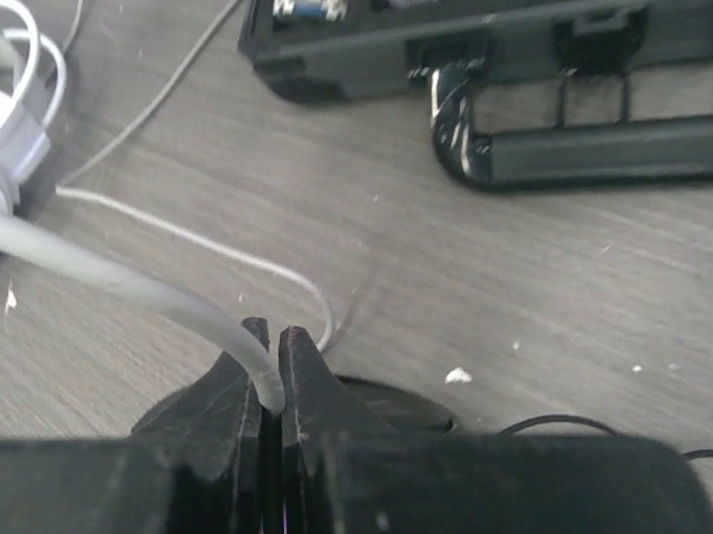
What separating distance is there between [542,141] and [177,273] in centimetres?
19.6

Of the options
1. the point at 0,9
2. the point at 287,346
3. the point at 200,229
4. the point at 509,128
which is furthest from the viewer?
the point at 0,9

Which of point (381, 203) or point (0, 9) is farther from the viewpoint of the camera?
point (0, 9)

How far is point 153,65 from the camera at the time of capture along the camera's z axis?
39.7 centimetres

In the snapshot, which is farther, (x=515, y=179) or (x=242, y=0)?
(x=242, y=0)

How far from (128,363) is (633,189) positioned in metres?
0.26

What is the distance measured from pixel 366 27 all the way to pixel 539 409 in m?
0.18

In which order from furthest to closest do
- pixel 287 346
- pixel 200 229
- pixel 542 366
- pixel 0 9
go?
pixel 0 9 > pixel 200 229 > pixel 542 366 > pixel 287 346

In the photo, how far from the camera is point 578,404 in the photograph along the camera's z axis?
249mm

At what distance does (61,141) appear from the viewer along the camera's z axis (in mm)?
400

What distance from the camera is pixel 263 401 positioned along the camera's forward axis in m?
0.10

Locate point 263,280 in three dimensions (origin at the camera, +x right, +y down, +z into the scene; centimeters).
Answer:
(-4.8, 0.7, 31.1)

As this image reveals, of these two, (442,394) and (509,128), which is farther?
(509,128)

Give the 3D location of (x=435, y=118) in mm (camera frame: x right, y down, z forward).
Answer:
(34, -66, 277)

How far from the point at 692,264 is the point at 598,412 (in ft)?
0.23

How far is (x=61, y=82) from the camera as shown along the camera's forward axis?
398mm

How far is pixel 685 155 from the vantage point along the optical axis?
0.824 feet

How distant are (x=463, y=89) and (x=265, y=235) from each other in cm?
12.3

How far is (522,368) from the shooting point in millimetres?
259

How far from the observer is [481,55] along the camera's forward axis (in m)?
0.27

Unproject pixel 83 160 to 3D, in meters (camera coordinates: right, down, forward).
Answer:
(-0.181, -0.071, 0.386)

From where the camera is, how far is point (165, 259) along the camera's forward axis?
33.6cm

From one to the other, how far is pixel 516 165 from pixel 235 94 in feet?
0.59
